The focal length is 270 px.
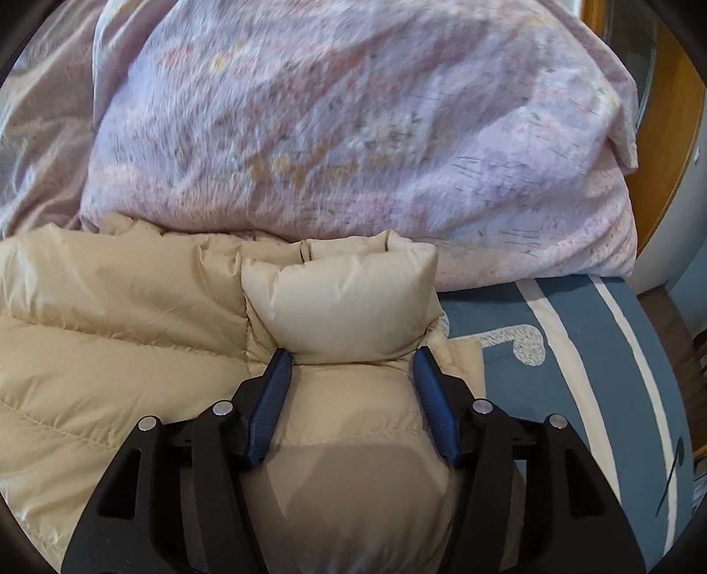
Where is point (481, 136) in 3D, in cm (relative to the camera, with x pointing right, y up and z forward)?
(6.5, 7.6, 11.1)

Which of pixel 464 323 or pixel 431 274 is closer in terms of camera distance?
pixel 431 274

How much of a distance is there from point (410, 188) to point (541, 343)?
141mm

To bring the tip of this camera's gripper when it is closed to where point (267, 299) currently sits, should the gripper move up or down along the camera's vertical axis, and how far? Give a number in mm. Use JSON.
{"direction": "up", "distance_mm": 32}

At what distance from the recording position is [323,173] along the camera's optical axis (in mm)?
125

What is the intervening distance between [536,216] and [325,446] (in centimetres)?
16.8

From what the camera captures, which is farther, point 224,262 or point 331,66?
point 224,262

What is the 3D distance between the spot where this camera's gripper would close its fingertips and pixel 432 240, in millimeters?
81

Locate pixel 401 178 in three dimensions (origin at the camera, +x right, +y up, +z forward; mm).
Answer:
(25, 56, 130)

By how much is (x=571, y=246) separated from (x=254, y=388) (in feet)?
0.701

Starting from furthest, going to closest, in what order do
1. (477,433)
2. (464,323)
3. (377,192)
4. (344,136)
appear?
(464,323) → (377,192) → (344,136) → (477,433)

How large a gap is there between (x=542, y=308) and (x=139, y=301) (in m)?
0.257

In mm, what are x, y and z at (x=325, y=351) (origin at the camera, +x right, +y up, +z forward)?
(-11, -26, 107)

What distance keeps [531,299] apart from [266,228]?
200mm

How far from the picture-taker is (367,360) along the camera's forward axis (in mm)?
111

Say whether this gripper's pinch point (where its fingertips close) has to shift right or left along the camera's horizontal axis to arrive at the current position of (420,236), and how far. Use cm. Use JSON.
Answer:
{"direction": "right", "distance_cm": 3.8}

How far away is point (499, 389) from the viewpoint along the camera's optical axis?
134 mm

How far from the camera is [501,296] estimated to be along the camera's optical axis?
181 millimetres

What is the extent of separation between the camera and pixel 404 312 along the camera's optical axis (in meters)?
0.101

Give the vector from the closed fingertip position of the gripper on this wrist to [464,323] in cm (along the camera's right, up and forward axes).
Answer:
(7.0, 1.3, 3.4)

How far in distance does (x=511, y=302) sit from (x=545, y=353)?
4.7 cm

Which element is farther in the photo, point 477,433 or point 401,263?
point 401,263

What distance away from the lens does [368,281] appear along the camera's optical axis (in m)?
0.097

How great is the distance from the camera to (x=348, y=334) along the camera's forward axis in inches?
4.06

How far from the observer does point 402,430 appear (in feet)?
0.275

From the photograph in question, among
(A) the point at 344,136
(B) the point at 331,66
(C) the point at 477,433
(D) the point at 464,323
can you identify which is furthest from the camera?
(D) the point at 464,323

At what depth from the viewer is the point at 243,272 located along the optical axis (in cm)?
10.6
